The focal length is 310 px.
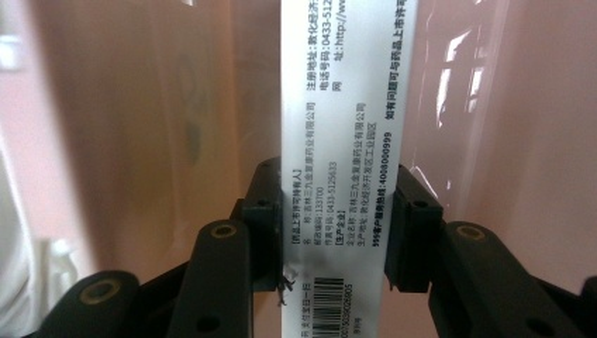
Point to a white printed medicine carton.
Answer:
(345,111)

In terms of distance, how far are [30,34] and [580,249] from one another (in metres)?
0.360

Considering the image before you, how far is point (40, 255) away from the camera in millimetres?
224

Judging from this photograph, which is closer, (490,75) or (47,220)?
(490,75)

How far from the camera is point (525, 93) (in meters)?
0.164

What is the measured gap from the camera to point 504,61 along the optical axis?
0.163 metres

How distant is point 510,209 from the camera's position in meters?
0.194

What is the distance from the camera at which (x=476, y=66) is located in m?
0.167

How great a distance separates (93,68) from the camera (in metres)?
0.174

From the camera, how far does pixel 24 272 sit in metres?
0.232

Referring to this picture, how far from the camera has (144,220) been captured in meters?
0.208

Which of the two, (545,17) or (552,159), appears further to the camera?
(552,159)

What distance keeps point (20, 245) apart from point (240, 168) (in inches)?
6.91

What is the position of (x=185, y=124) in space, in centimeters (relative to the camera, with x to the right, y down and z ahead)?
(-6.8, -2.6, 18.3)

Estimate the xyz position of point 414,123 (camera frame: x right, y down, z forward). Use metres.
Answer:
(0.068, -0.027, 0.178)

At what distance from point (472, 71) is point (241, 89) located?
0.423 feet

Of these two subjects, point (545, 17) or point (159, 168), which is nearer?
point (545, 17)

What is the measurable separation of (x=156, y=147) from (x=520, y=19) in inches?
8.37
